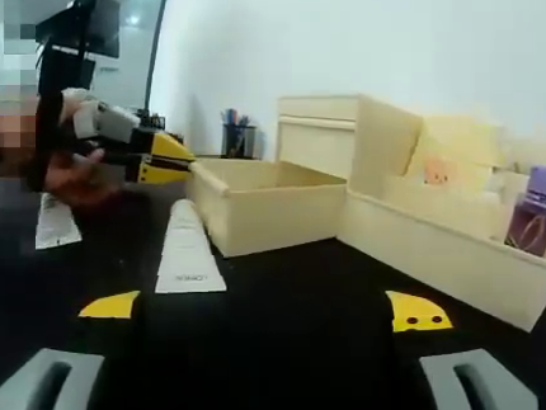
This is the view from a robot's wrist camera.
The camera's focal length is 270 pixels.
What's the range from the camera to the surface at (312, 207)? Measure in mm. 238
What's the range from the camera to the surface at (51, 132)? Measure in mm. 164
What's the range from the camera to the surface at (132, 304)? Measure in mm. 94
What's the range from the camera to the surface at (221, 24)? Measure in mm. 913
